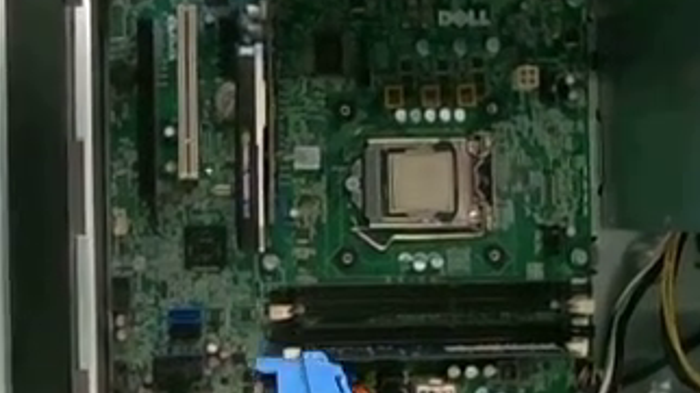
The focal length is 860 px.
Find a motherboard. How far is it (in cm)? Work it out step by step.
Location: (348, 172)
Edge pixels: (108, 177), (590, 181)
Size in the image = √((590 - 108)² + (181 - 177)²) = 482 px
True size ≈ 24.4 cm
Depth = focal length · true size / size in the image = 860 · 24.4 / 482 = 43.5 cm
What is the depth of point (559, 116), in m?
0.436
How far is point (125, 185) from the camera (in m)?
0.433
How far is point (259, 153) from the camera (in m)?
0.364
